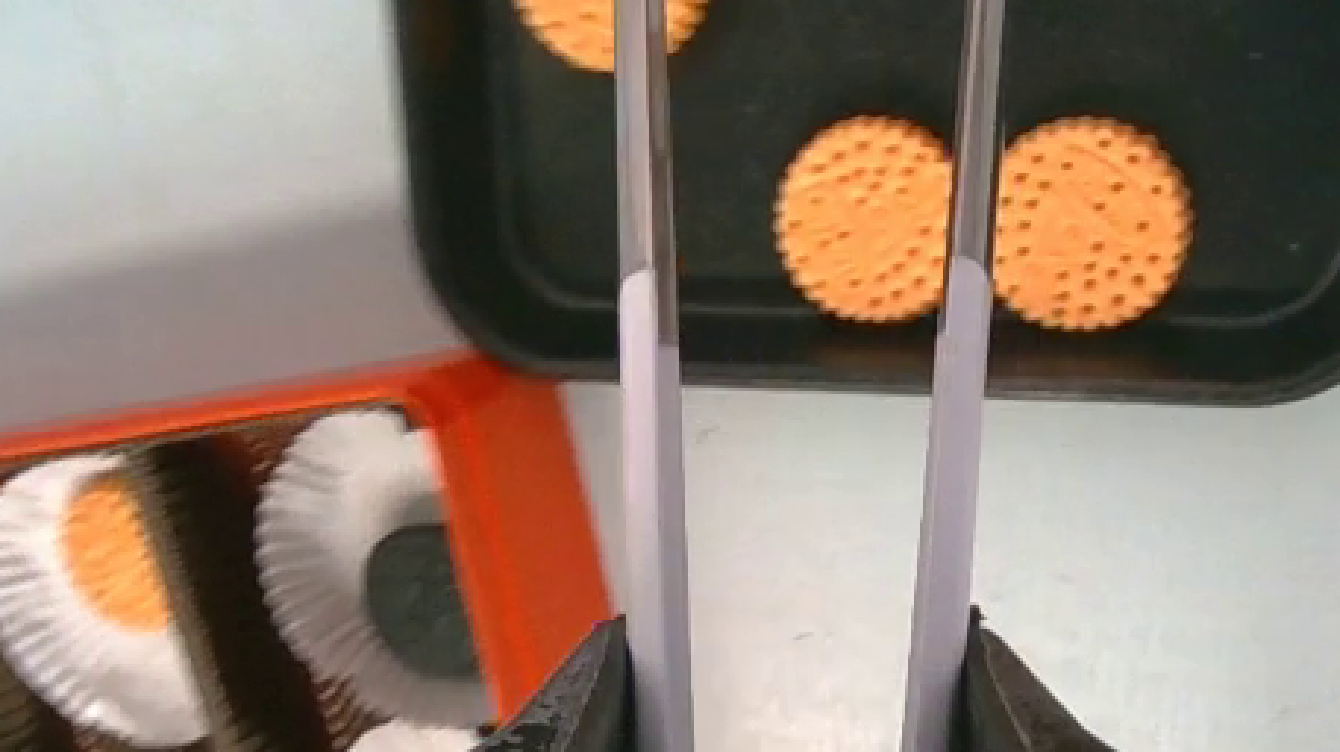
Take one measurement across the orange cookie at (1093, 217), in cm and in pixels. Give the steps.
Actual size ≈ 4.7 cm
Edge pixels: (1088, 331), (1098, 120)
Apparent size = √((1098 − 1088)² + (331 − 120)²) = 211 px
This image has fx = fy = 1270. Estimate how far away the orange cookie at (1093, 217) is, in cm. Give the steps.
Distance = focal length × actual size / apparent size = 1270 × 4.7 / 211 = 28.3 cm
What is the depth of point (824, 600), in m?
0.345
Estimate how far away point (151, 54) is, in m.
0.356
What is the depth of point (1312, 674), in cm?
31.3
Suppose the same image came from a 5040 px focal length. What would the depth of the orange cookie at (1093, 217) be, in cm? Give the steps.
Distance = focal length × actual size / apparent size = 5040 × 4.7 / 211 = 112.3 cm
